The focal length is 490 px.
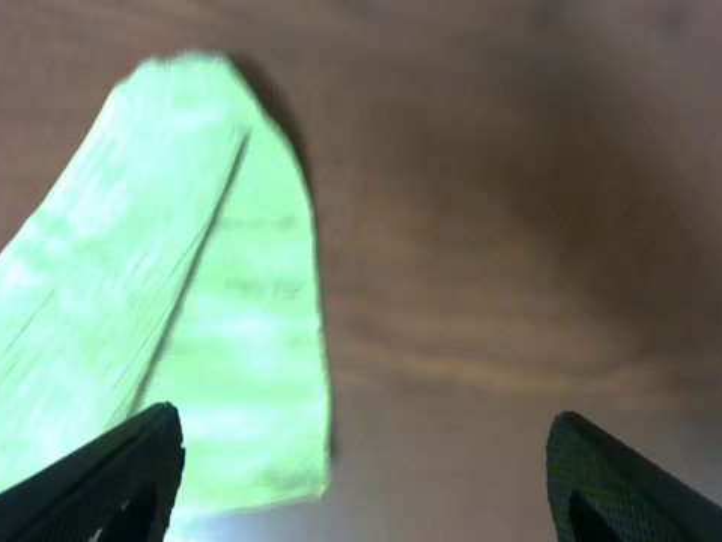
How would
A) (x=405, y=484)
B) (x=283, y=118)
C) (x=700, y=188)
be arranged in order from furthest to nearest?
(x=700, y=188)
(x=283, y=118)
(x=405, y=484)

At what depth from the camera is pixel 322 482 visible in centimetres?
27.3

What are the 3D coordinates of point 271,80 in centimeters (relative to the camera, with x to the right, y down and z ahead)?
(-5.5, -11.8, 30.1)

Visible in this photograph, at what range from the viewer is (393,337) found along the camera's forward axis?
0.945 feet

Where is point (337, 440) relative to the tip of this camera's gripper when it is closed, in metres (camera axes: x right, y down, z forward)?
(-0.013, 0.062, 0.182)

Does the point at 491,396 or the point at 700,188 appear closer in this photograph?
the point at 491,396

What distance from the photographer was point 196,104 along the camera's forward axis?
29.4 cm

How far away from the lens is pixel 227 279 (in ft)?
0.925

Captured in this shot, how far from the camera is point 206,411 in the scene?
0.890 ft

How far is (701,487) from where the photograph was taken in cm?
29.4

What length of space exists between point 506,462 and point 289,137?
0.763 feet

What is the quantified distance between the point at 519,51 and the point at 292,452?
289mm

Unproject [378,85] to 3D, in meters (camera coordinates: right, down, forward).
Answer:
(0.011, -0.117, 0.307)

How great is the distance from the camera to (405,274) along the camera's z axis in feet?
0.962

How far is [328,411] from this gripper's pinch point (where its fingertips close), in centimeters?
19.0

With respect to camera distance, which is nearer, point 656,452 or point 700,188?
point 656,452

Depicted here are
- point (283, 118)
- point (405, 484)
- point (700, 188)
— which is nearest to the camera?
point (405, 484)

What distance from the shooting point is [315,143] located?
298 mm

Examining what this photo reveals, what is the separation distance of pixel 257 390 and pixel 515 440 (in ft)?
0.502

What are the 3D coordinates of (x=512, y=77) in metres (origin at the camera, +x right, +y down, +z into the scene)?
(0.099, -0.127, 0.318)

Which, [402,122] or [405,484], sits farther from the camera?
[402,122]

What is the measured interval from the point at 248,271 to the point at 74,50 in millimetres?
172

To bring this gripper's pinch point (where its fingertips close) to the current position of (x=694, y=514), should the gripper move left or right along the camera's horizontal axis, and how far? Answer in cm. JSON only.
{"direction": "right", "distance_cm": 4.0}

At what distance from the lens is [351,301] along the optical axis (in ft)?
0.946

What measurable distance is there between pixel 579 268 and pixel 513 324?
5.7cm

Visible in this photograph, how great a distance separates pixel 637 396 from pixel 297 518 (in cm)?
21.6

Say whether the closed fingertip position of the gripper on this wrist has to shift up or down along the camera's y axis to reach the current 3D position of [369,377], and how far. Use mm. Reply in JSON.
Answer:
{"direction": "down", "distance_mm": 27}
